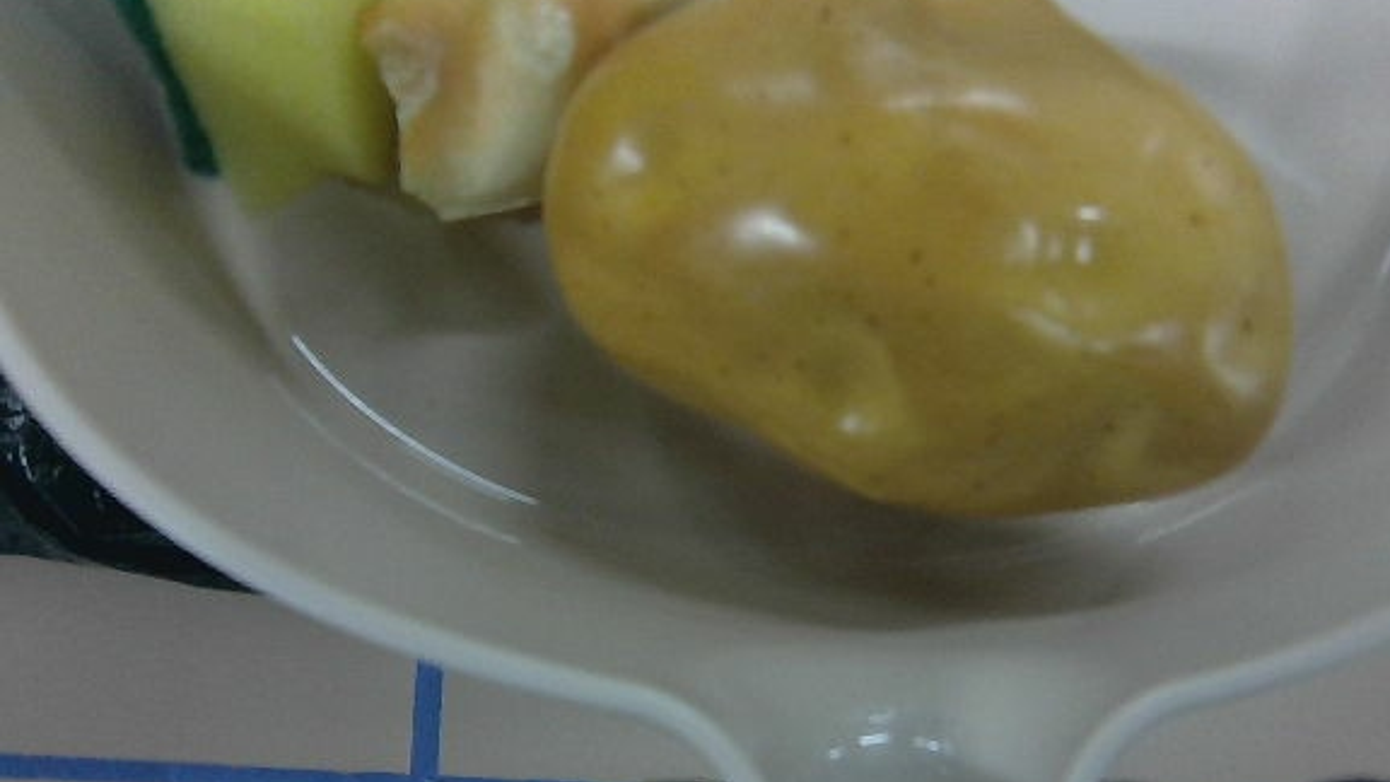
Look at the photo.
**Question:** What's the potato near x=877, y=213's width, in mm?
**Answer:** 100

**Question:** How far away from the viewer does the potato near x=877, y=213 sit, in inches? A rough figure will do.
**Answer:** 5

